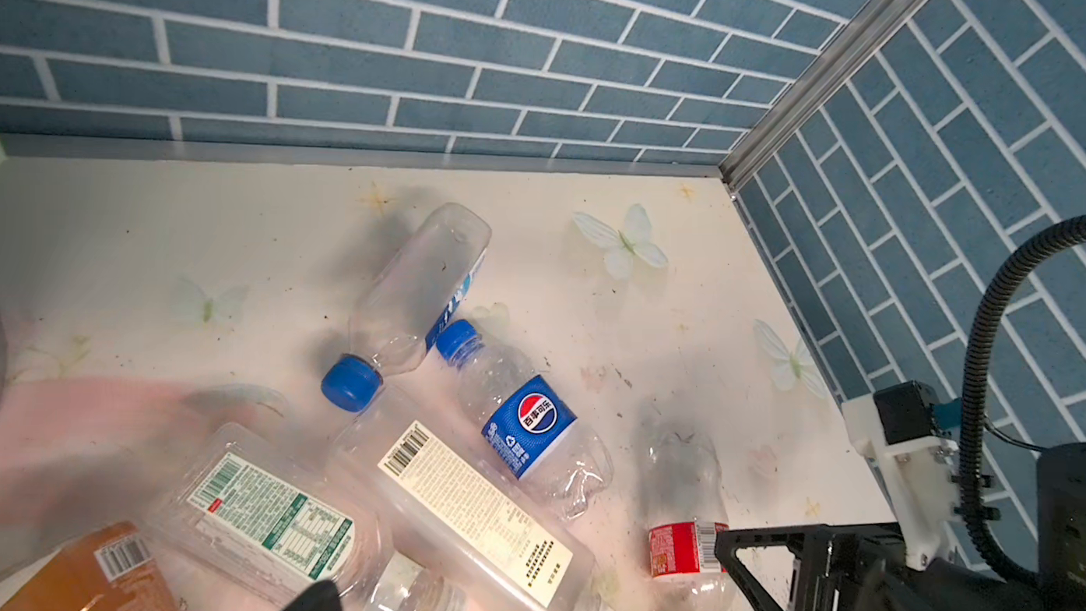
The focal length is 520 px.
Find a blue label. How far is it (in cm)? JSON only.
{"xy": [532, 417], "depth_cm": 36.4}
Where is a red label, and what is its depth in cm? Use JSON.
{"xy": [682, 543], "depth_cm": 37.7}
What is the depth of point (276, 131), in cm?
44.2
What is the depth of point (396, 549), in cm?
29.9
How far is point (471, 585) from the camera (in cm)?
30.7
